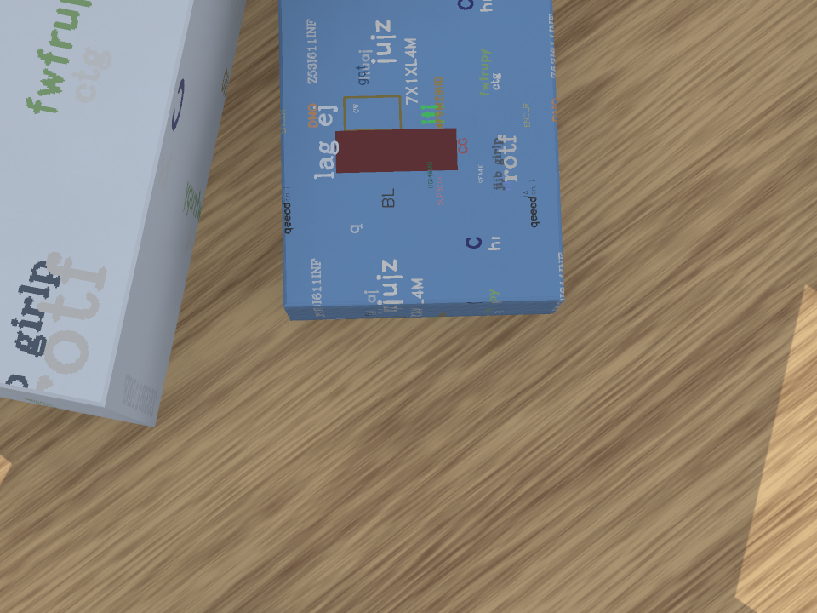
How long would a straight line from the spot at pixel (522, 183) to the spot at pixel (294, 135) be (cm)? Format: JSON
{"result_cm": 5}
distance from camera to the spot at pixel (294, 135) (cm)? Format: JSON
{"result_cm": 38}
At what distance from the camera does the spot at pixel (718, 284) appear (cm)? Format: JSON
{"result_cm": 40}
